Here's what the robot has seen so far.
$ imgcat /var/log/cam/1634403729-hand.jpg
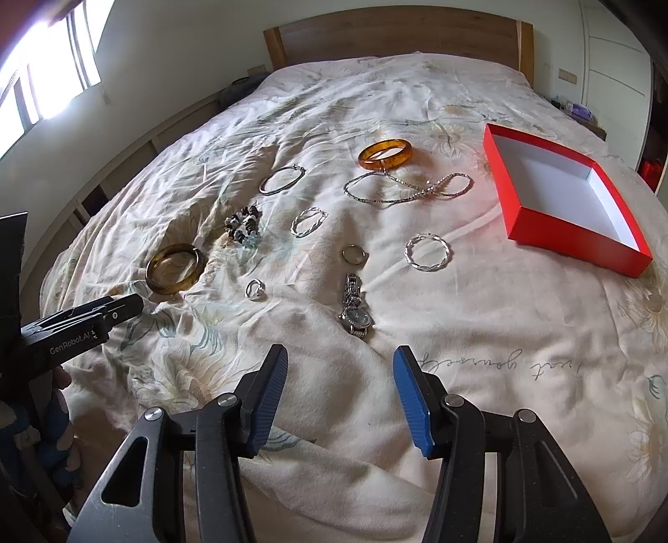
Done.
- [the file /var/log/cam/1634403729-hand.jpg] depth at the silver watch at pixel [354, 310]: 20.1 centimetres.
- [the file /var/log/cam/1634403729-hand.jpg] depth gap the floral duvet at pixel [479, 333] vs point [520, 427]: 10.1 centimetres.
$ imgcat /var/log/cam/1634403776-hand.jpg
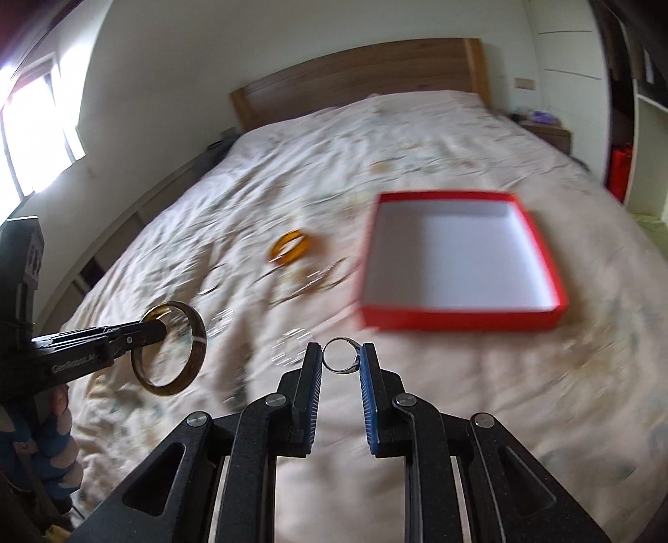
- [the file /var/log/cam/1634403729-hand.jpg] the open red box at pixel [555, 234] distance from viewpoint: 16.5 centimetres.
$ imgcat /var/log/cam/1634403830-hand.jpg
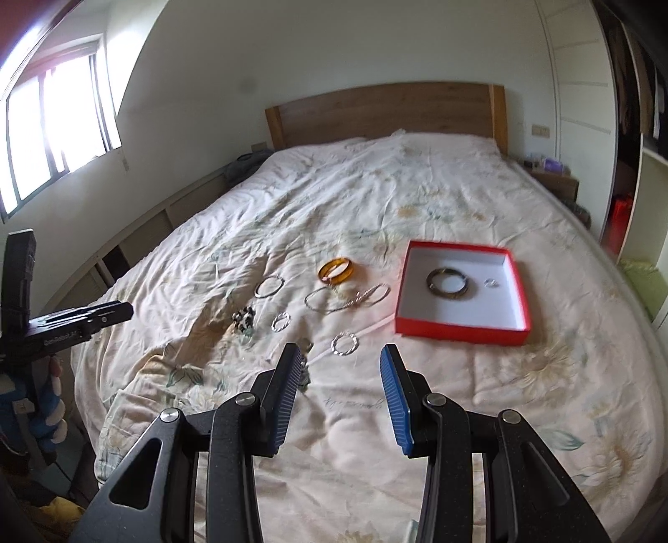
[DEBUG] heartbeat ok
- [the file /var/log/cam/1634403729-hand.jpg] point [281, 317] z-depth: 18.7 centimetres.
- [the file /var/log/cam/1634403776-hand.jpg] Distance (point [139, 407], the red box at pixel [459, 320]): 40.6 centimetres.
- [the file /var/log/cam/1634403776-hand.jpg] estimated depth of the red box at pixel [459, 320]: 20.7 centimetres.
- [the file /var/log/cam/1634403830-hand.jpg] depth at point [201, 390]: 33.7 centimetres.
